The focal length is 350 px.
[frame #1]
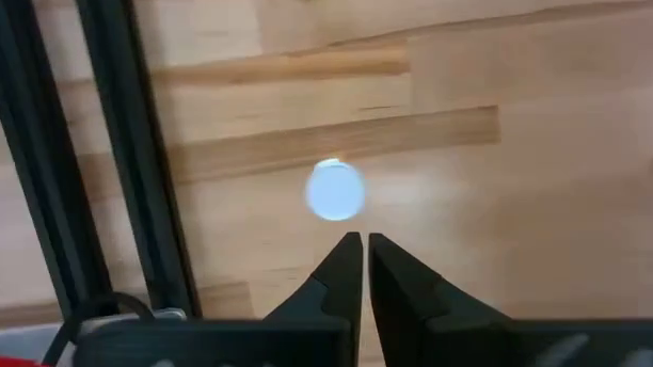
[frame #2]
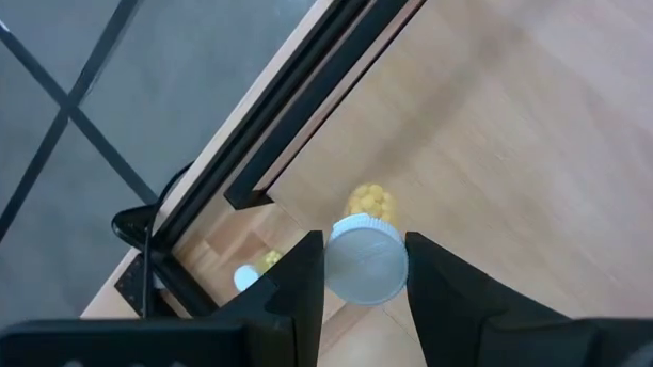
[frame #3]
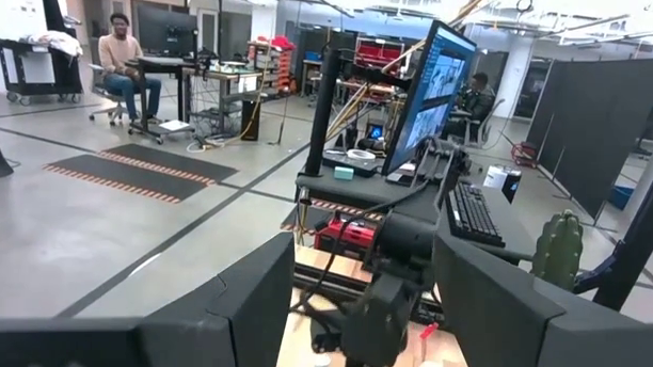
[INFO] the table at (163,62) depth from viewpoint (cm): 391
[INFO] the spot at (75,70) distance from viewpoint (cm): 494
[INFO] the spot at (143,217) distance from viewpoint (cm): 266
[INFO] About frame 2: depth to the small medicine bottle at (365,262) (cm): 10
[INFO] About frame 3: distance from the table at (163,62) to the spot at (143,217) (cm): 209
